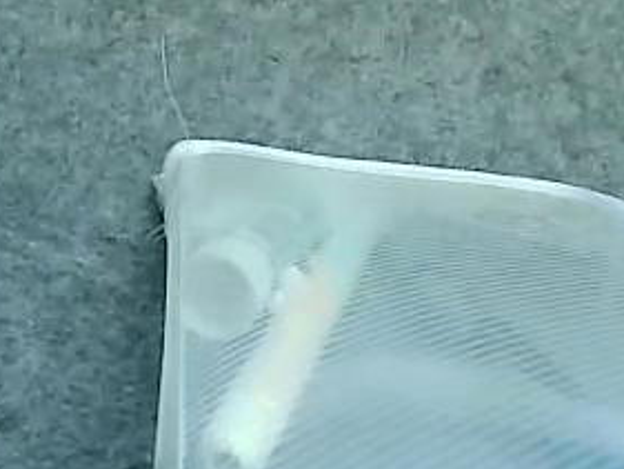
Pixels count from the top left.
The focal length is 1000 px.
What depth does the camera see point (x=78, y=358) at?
27.6 cm

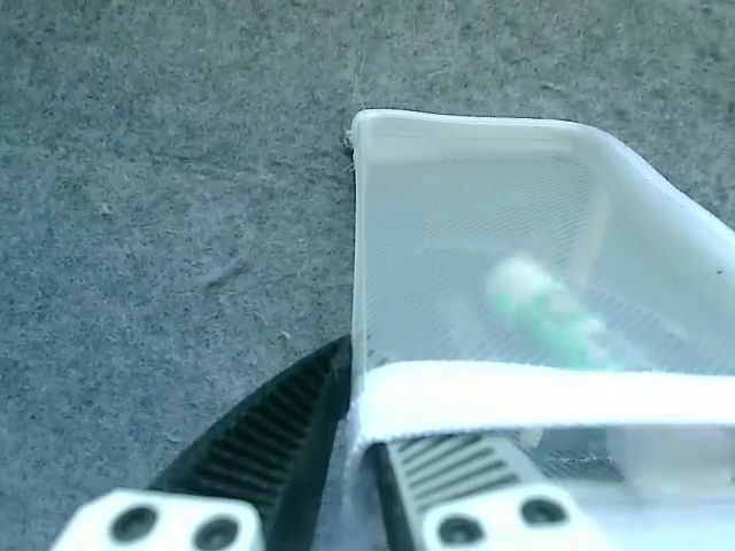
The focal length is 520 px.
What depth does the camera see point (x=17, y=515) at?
29.7 cm

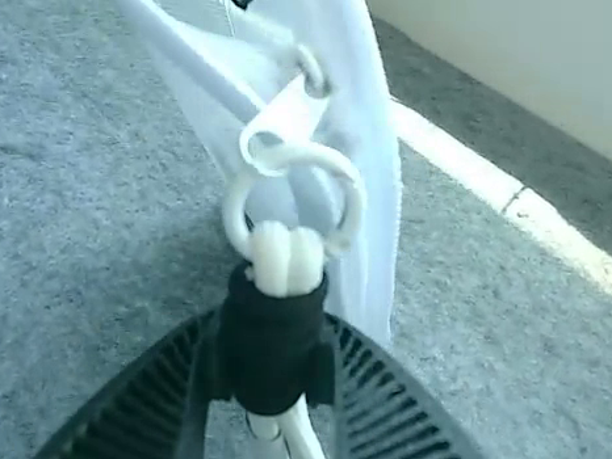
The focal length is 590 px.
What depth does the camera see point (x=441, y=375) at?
28.3 cm

